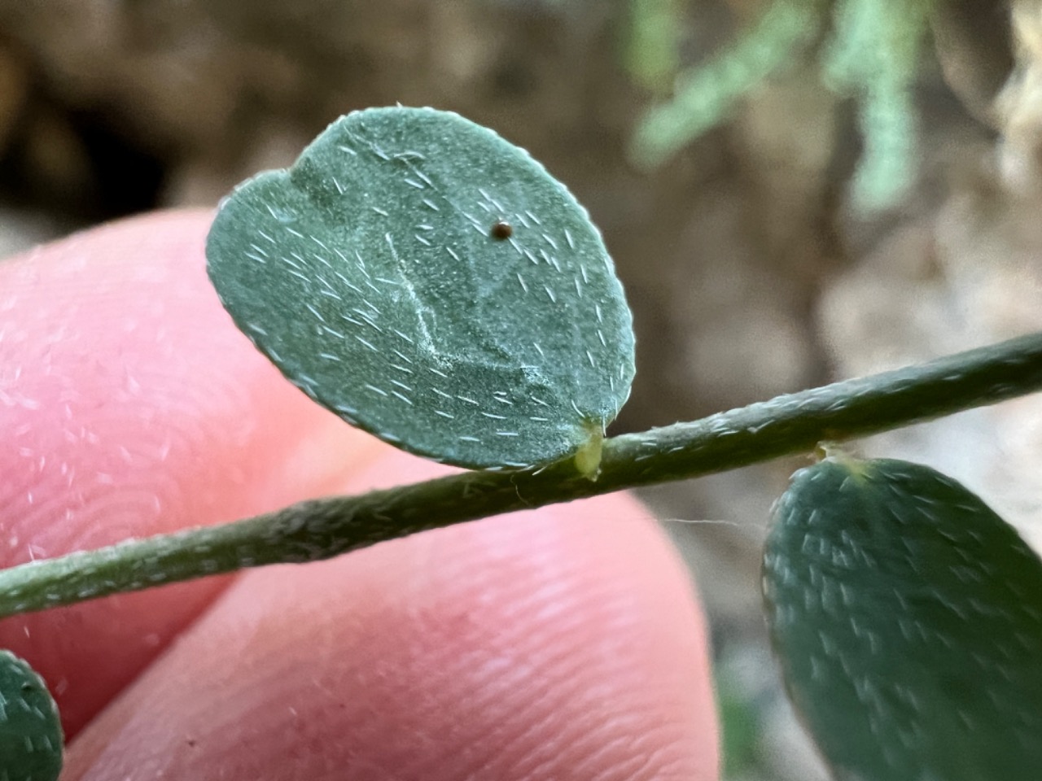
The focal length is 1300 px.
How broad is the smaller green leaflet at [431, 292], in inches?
0.3 in
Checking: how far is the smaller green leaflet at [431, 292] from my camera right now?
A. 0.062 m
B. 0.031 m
B
